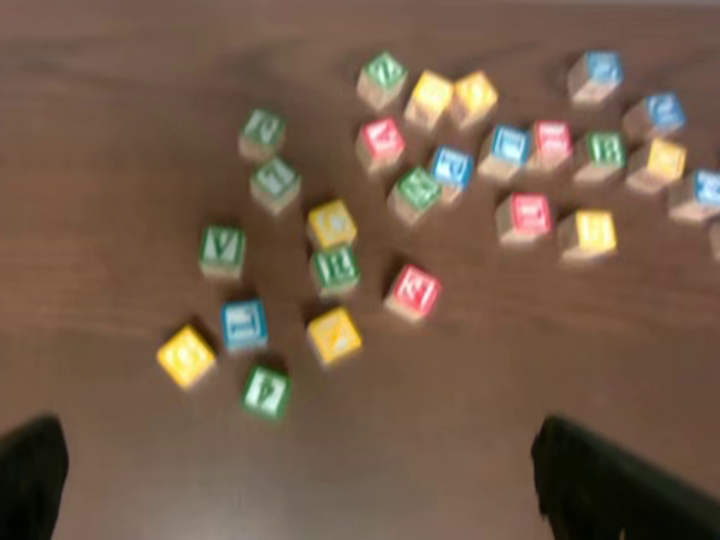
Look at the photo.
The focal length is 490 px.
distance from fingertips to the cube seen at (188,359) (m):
0.26
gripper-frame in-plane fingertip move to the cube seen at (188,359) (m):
left 0.08, down 0.14
